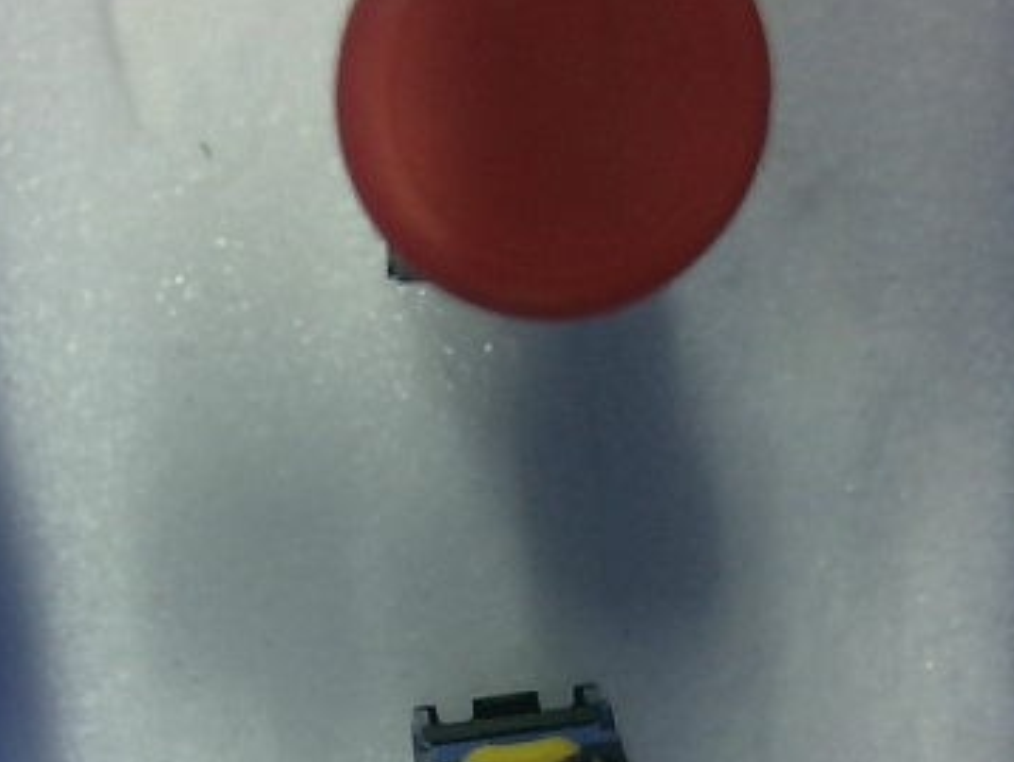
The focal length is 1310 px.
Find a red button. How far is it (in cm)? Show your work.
Location: (553, 69)
Edge pixels: (338, 90), (768, 90)
Apparent span = 768 - 338 = 430 px
Actual span: about 3.8 cm
Depth = focal length * actual span / apparent span = 1310 * 3.8 / 430 = 11.6 cm
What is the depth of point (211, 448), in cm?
19.6
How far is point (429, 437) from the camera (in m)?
0.20
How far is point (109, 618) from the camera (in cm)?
20.1
